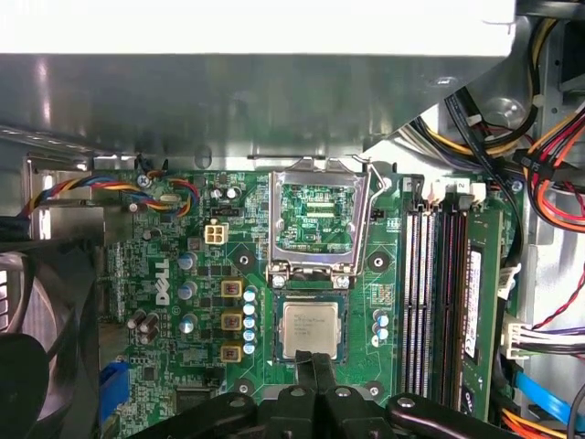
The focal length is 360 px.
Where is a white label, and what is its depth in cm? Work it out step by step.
Position in the image: (476, 256)
Edge pixels: (470, 356), (476, 252)
Size in pixels = √((476 − 470)² + (356 − 252)²) = 104 px
Real size ≈ 5.4 cm
Depth = focal length × real size ÷ size in pixels = 360 × 5.4 ÷ 104 = 18.7 cm
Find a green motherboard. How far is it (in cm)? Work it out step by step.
Position in the image: (187, 283)
Edge pixels: (103, 310), (441, 271)
Size in pixels = √((441 − 103)² + (310 − 271)²) = 340 px
Real size ≈ 19.2 cm
Depth = focal length × real size ÷ size in pixels = 360 × 19.2 ÷ 340 = 20.3 cm
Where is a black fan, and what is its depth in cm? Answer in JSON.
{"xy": [64, 402], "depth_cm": 14.5}
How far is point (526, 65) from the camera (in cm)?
20.1
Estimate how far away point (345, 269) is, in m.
0.20
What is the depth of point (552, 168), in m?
0.16
